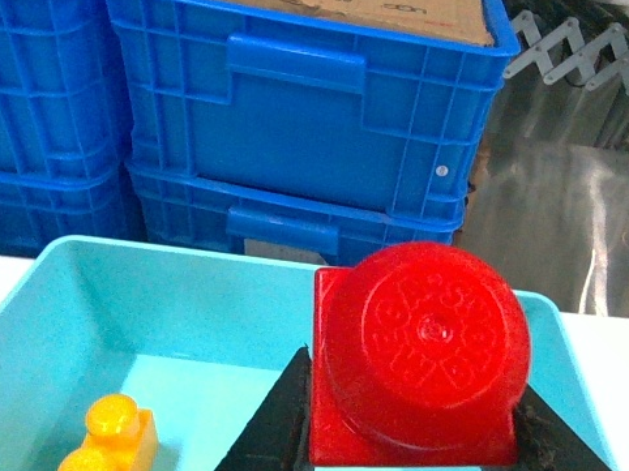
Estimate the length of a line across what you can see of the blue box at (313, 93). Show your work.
True size ≈ 29.5 cm
Edge pixels: (132, 98), (498, 89)
Size in pixels = √((498 - 132)² + (98 - 89)²) = 366 px
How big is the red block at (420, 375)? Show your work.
True size ≈ 3.3 cm
Edge pixels: (418, 464), (423, 243)
Size in pixels = √((423 - 418)² + (464 - 243)²) = 221 px
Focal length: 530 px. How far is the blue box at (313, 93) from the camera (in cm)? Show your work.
Depth = focal length × true size / size in pixels = 530 × 29.5 / 366 = 42.7 cm
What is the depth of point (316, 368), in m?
0.083
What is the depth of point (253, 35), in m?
0.387
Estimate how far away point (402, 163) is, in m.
0.438
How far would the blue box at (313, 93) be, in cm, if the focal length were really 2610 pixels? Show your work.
Depth = focal length × true size / size in pixels = 2610 × 29.5 / 366 = 210.4 cm
